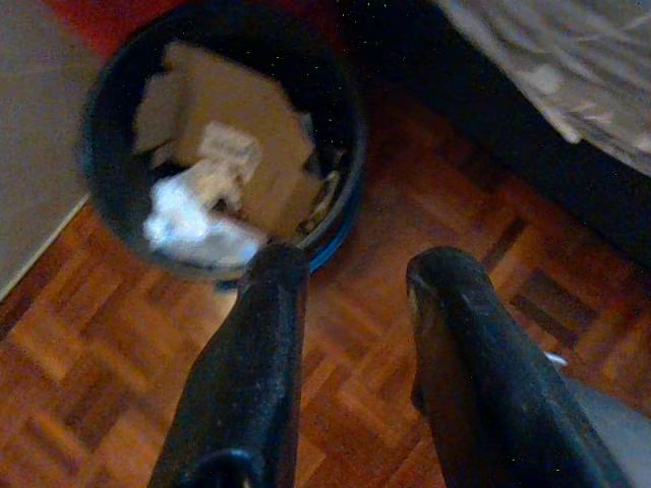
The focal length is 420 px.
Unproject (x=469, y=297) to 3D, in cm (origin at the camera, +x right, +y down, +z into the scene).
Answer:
(2.6, 1.0, 7.5)

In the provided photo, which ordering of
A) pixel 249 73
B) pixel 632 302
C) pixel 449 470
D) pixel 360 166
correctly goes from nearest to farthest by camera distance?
1. pixel 449 470
2. pixel 360 166
3. pixel 249 73
4. pixel 632 302

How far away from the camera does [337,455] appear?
2.040 ft

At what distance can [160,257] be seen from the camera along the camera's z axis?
400 millimetres

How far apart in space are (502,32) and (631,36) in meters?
0.112

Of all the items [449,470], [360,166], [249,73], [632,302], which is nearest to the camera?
[449,470]

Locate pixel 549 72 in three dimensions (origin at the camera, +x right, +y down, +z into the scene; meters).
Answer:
(0.222, -0.171, 0.403)

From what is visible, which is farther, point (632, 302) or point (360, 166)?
point (632, 302)

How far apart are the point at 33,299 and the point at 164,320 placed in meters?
0.233

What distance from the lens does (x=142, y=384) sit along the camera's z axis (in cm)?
64.9

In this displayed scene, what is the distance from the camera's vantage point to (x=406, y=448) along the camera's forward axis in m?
0.616

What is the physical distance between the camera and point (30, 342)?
67.1 cm

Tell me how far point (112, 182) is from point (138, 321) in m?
0.316

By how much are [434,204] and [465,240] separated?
0.243 feet

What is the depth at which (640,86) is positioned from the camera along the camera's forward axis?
35.5cm

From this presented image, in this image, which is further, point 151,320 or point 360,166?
point 151,320

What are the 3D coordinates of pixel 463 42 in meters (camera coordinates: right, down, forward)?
(0.151, -0.226, 0.453)

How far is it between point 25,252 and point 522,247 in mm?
801

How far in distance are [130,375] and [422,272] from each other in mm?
687

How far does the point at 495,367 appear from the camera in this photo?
0.061 metres

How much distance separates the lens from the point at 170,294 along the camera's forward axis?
0.660 metres

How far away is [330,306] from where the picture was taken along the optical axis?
0.646 meters

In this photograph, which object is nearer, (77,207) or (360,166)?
(360,166)
